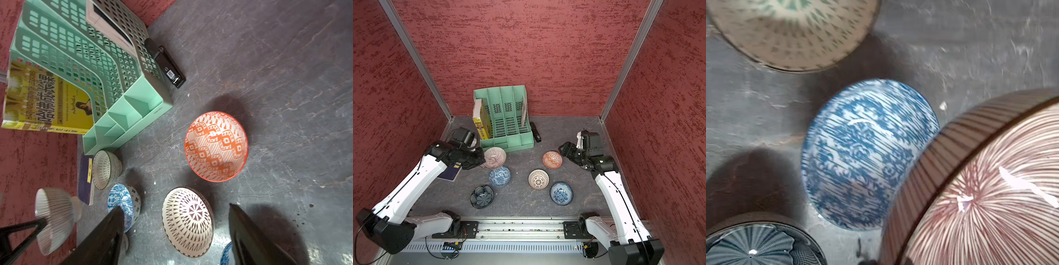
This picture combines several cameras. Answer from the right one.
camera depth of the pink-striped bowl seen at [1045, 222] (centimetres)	14.1
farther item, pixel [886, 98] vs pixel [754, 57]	pixel [886, 98]
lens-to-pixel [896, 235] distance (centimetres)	8.1
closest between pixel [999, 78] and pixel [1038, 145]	pixel [1038, 145]
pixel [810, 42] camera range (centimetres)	23.9
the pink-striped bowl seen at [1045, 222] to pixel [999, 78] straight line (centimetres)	23.1
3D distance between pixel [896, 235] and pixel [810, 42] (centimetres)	19.1
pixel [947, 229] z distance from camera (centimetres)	14.0
